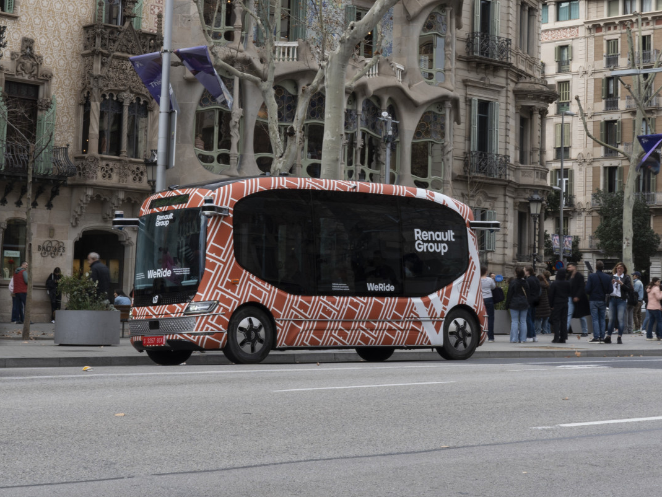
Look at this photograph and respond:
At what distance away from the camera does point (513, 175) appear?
151 feet

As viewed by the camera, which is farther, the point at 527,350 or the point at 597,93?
the point at 597,93

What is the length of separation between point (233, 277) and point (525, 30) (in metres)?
35.0

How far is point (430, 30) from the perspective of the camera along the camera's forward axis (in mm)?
40185

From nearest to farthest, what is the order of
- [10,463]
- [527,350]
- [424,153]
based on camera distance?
1. [10,463]
2. [527,350]
3. [424,153]

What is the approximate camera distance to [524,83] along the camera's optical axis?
46.4 metres

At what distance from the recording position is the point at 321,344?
55.3ft

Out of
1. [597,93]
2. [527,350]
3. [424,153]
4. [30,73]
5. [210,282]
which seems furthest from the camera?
[597,93]

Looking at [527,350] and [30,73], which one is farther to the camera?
[30,73]

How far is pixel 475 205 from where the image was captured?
43.8 m

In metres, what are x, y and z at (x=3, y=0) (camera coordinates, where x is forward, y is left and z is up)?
(30.58, 9.59, 7.26)

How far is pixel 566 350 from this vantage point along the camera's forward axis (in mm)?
21903

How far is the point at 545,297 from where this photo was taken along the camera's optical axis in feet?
93.1

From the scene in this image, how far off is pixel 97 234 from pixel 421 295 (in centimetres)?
1779

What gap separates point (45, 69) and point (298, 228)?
17122 mm

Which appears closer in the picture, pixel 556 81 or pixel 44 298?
pixel 44 298

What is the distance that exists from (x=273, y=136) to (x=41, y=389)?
1333 cm

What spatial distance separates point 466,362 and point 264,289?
12.1 feet

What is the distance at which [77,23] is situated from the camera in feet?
104

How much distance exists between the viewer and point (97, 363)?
16.2 metres

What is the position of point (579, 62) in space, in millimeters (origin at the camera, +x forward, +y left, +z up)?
(73891, -17473, 13020)

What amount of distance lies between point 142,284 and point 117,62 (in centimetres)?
1672

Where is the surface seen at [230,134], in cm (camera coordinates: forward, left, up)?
(3342, 322, 363)
